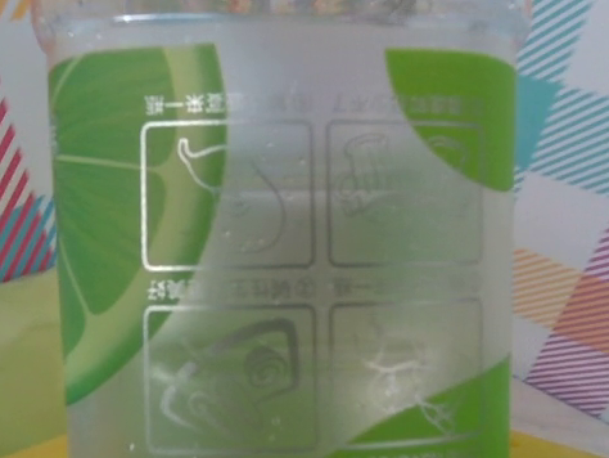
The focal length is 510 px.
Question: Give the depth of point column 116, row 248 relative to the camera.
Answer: 2.1 inches.

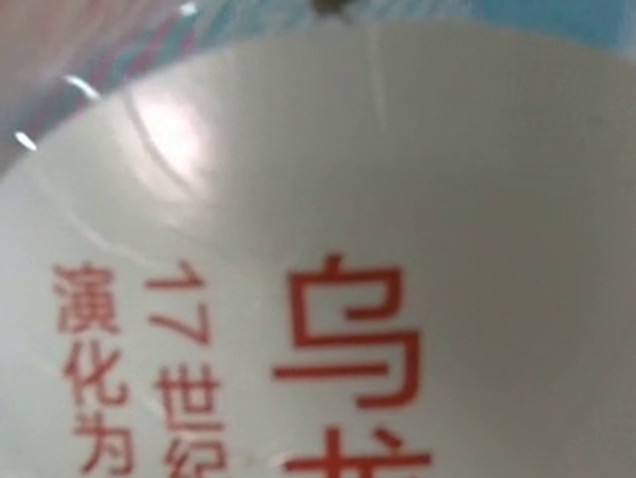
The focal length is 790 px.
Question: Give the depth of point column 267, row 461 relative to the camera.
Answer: 2.1 inches.

